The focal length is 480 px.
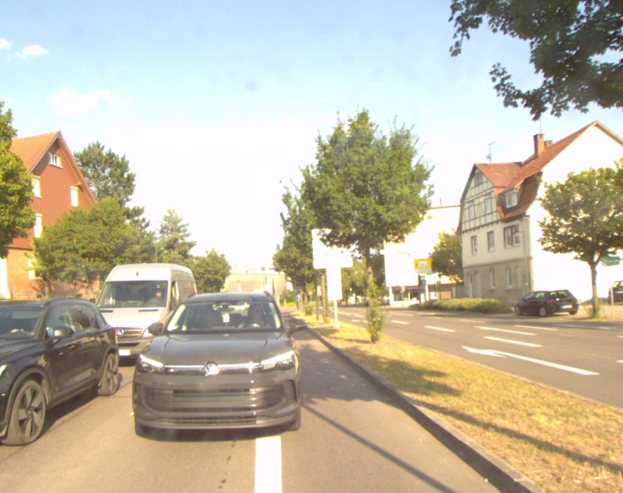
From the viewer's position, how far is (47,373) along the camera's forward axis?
5338 millimetres

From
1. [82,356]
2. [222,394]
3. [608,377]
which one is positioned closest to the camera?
[222,394]

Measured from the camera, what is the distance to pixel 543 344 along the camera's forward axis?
14920mm

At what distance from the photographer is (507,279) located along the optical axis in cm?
3797

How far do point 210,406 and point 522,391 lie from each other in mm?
5183

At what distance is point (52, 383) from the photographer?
213 inches

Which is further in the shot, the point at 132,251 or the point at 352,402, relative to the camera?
the point at 132,251

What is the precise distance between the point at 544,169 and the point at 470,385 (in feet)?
99.9

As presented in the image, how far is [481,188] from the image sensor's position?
41779 mm

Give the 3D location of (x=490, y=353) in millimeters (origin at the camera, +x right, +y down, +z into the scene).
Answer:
(4552, 2822, 12748)

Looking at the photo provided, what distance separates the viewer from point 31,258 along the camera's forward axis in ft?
104

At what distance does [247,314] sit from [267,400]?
196 cm

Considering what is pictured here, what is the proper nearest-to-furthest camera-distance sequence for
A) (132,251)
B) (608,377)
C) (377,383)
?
(377,383), (608,377), (132,251)

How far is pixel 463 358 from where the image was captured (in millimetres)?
11892

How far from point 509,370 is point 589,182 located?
1576cm

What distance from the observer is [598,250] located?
23.6 metres

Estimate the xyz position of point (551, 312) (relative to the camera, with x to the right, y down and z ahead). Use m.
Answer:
(12.39, 3.59, 26.46)

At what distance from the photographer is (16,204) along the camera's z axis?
14808mm

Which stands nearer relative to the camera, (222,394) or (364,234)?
(222,394)

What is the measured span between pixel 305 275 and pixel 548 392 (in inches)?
1030

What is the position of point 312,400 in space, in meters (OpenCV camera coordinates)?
(-0.01, 2.50, 7.60)

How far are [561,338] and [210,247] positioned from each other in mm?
40201

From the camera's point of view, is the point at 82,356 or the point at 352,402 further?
the point at 352,402
